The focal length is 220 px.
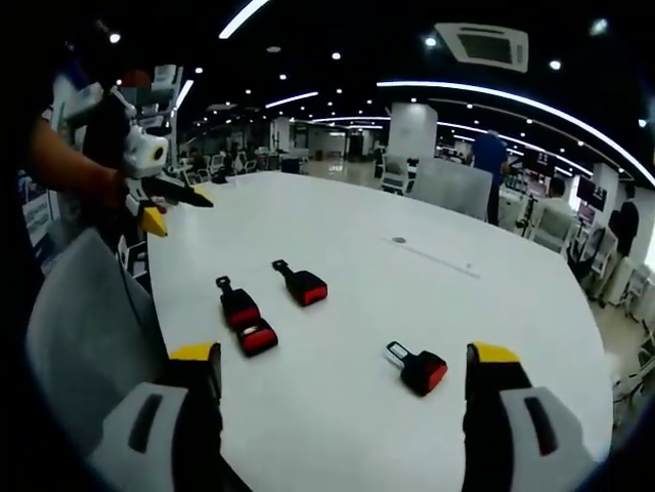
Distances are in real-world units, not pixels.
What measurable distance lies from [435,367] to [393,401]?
0.06 meters

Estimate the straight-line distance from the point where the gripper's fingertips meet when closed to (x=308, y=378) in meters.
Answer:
0.14

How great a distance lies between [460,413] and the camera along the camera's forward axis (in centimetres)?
17.2

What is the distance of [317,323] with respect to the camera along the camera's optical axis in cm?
31.4

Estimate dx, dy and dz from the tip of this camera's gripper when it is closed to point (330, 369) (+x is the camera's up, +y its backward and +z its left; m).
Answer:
(-0.086, -0.117, 0.010)

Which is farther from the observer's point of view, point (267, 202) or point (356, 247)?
point (267, 202)

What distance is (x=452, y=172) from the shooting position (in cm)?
102.1

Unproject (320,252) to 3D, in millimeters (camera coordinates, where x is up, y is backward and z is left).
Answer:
(-3, -512, 34)

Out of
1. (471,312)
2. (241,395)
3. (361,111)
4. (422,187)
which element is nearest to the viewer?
(241,395)

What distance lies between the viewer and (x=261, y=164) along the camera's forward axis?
544.5 cm

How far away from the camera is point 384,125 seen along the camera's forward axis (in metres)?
5.64

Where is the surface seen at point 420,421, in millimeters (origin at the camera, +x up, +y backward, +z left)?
(-191, -173, -95)

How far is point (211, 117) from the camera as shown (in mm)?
4878

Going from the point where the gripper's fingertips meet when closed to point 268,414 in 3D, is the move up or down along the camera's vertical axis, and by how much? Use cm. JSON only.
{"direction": "down", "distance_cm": 11.6}

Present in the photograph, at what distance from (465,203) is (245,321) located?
3.772ft

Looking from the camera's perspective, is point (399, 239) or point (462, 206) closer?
point (399, 239)

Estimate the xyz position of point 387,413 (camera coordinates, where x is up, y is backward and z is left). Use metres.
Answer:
(-0.181, -0.187, -0.058)

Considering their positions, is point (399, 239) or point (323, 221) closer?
point (399, 239)

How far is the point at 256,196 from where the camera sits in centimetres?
98.7

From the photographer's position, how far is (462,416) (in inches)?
6.59

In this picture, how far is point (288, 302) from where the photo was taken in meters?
0.35

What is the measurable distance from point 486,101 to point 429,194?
15.271ft

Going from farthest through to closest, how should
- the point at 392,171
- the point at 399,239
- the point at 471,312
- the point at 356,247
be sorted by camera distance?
1. the point at 392,171
2. the point at 399,239
3. the point at 356,247
4. the point at 471,312

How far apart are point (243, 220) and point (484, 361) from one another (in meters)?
0.73

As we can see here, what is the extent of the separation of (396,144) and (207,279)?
5.82m

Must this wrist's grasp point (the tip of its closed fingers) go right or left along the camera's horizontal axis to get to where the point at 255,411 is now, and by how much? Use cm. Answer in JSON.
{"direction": "left", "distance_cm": 9.2}

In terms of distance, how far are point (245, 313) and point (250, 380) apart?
100mm
